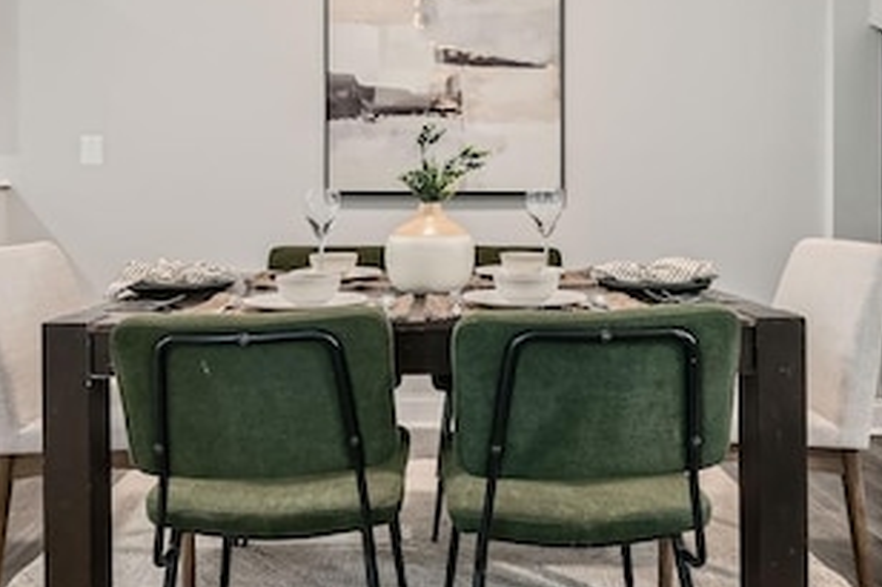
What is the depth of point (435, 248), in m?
1.972
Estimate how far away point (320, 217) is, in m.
2.186
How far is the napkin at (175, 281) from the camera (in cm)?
201.0
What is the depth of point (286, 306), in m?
1.846
